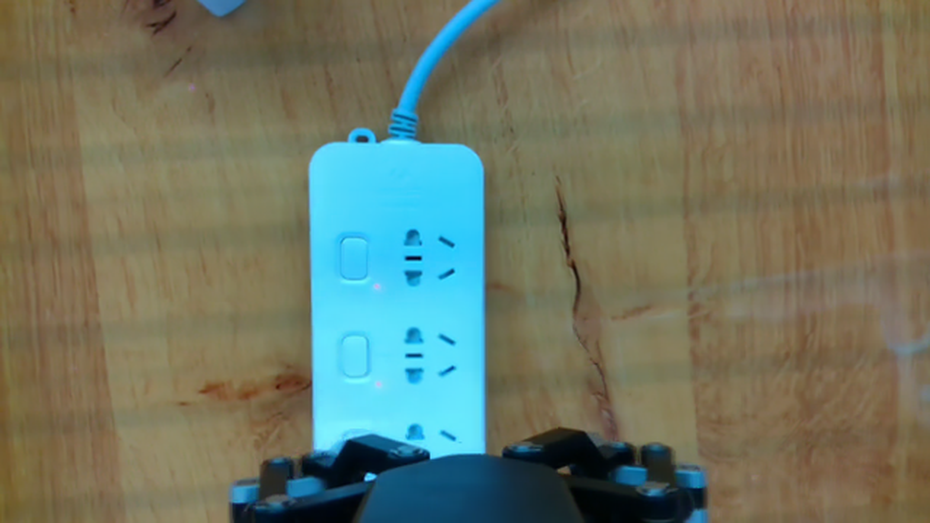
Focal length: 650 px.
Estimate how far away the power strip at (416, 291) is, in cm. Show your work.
True span ≈ 7.4 cm
Edge pixels: (311, 293), (482, 291)
Span in the image = √((482 − 311)² + (293 − 291)²) = 171 px
Depth = focal length × true span ÷ span in the image = 650 × 7.4 ÷ 171 = 28.1 cm
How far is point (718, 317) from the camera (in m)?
0.321
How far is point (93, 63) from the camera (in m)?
0.296
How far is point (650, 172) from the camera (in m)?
0.313
